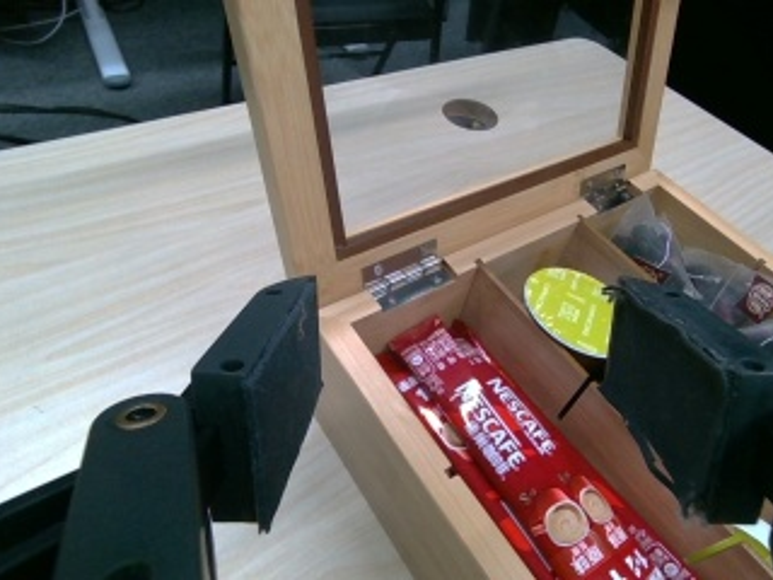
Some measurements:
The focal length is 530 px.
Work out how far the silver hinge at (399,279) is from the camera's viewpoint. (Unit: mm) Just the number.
223
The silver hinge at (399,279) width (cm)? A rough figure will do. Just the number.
2
